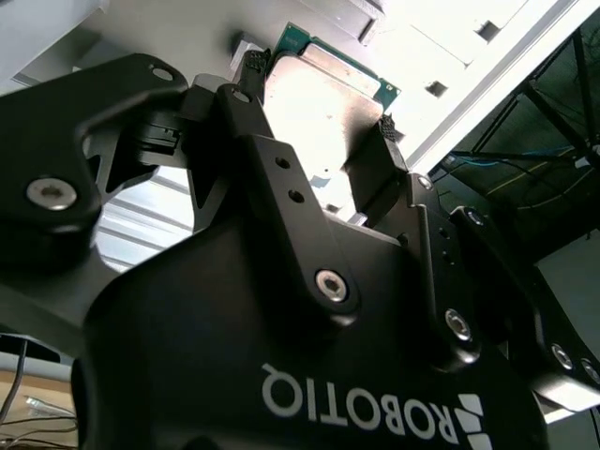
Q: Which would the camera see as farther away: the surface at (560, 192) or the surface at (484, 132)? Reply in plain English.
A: Probably the surface at (560, 192).
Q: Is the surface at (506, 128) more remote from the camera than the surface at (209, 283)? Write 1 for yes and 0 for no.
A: 1
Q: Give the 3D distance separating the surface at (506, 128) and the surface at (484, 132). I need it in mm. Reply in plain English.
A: Just about 74 mm.
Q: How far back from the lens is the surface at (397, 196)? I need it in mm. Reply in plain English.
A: Looks like 131 mm.
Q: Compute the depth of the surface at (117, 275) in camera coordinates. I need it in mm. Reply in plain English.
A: Looks like 70 mm.
